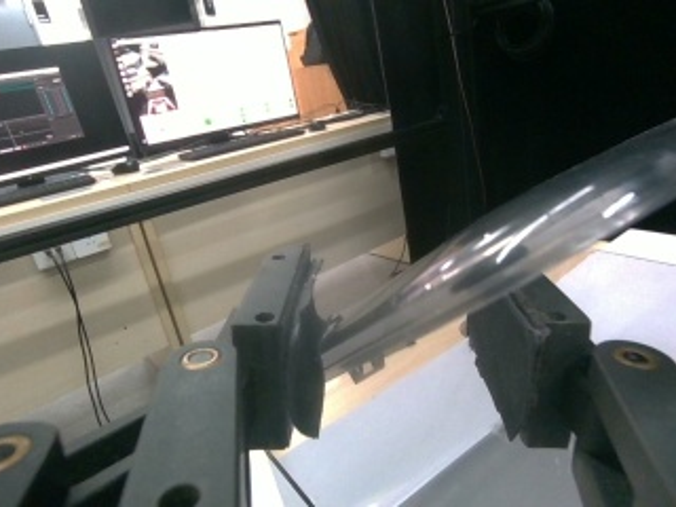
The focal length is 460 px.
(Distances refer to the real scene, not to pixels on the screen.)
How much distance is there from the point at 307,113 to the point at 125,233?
977 millimetres

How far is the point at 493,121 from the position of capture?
1366 mm

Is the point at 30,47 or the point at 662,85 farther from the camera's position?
the point at 30,47

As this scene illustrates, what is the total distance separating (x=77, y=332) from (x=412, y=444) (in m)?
1.161

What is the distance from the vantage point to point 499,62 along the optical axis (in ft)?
4.360

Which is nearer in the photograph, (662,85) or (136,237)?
(662,85)

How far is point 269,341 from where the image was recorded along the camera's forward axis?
75mm

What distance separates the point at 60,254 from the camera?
112.7 centimetres

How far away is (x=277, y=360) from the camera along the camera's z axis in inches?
2.98

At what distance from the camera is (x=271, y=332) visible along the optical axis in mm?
75

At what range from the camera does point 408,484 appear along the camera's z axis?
258 millimetres

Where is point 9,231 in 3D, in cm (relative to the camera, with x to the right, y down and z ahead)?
(-58.5, -4.0, 82.2)

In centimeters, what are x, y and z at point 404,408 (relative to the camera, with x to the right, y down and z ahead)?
(4.6, 10.7, 31.5)

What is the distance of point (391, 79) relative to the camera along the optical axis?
123.5 centimetres

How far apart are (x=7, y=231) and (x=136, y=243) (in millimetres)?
431

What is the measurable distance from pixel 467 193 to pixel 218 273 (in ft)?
2.670

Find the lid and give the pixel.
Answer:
(577, 205)

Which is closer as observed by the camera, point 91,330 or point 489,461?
point 489,461
